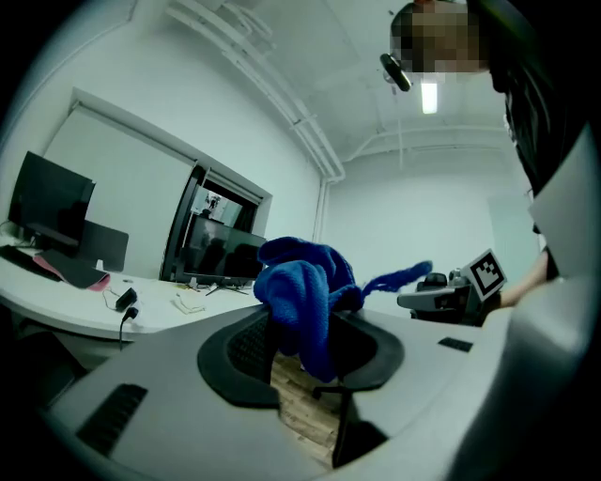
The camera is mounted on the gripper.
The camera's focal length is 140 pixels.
### Work out how far the spot at (387, 176) is from the camera's viewpoint. Measure in feet. Round it. Digits only.
7

### The spot at (322, 120) — depth? Measure in feet. Round it. Digits only.
7

### how far away is the spot at (322, 120) from the spot at (387, 176)
Measure in feet. Round it. Digits only.
5

### I'd like the distance from the camera to the spot at (367, 129). Measure in feet. Round it. Digits only.
7

### Tell me which of the spot at (401, 149) and the spot at (188, 284) sits nearer to the lens.
spot at (188, 284)

